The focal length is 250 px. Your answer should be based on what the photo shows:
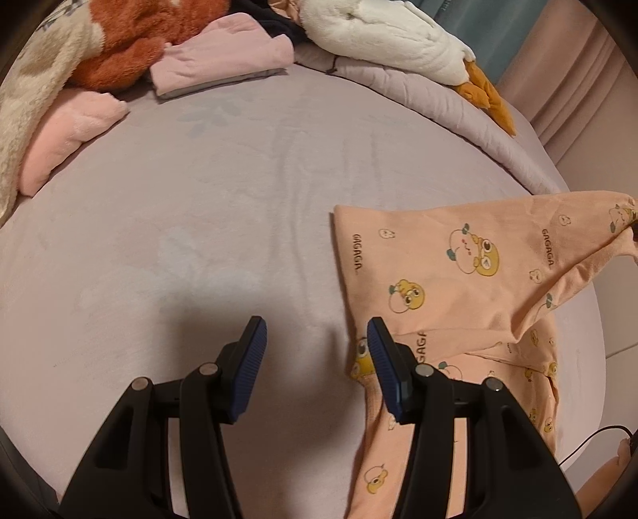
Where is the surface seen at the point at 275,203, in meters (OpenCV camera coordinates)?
(-0.040, -0.052, 0.209)

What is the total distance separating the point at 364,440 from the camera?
0.135 m

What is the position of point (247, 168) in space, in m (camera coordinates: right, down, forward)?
(-0.071, -0.091, 0.221)

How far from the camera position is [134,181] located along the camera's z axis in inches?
7.00

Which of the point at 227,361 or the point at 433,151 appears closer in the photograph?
the point at 227,361

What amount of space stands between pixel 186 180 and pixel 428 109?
1.657ft

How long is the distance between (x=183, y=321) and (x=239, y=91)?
34.2 centimetres

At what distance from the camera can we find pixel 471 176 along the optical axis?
36.8 centimetres

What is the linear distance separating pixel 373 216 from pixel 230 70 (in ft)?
1.058

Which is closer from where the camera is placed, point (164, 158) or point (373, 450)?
point (373, 450)

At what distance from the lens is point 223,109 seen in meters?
0.263

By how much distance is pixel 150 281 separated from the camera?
0.479 feet

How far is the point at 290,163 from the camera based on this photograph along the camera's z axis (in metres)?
0.240

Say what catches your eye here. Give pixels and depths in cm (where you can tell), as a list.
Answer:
- peach baby garment (459, 280)
- mauve bed sheet (199, 220): 18.1 cm

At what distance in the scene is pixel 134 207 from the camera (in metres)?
0.167

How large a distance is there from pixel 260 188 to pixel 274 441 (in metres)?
0.204

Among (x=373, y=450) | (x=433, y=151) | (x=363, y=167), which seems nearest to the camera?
(x=373, y=450)

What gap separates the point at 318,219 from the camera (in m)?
0.214
